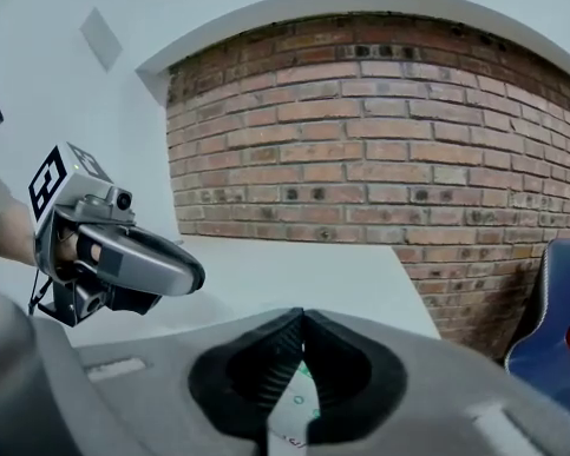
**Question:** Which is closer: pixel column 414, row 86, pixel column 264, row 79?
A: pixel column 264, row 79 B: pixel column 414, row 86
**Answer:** B

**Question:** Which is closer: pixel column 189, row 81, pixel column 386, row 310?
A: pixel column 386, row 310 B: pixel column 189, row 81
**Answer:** A

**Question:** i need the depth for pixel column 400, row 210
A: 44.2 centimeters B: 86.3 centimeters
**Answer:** A

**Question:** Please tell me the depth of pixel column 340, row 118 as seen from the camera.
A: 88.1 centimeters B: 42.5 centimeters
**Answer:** B

